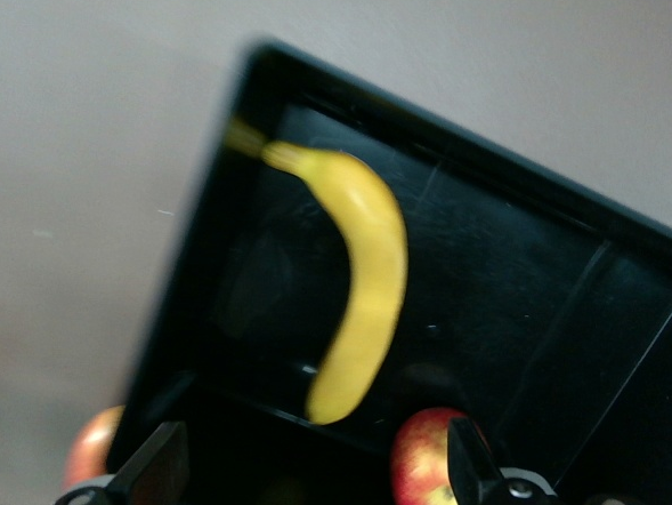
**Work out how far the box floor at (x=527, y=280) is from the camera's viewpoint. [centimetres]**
30.3

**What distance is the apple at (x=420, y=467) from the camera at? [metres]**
0.278

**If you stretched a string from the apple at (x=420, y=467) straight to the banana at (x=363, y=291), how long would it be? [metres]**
0.120

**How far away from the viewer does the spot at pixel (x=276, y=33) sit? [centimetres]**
27.6

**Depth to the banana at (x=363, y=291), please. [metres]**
0.274

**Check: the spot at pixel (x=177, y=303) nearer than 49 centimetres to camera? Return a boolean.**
true

